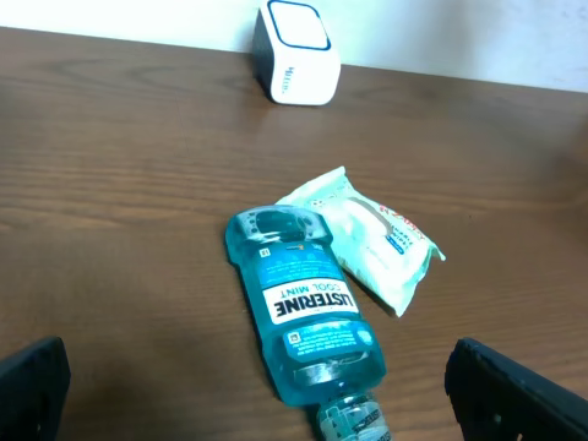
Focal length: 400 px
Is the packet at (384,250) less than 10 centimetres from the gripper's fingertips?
No
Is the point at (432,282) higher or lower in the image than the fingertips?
Higher
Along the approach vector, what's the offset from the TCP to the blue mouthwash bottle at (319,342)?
9.3 centimetres
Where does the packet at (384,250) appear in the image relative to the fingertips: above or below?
Above
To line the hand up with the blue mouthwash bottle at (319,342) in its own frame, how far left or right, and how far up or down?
Right by 3.5 centimetres, down by 8.1 centimetres
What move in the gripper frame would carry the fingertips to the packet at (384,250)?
Right by 9.3 centimetres, down by 7.3 centimetres, forward by 17.8 centimetres
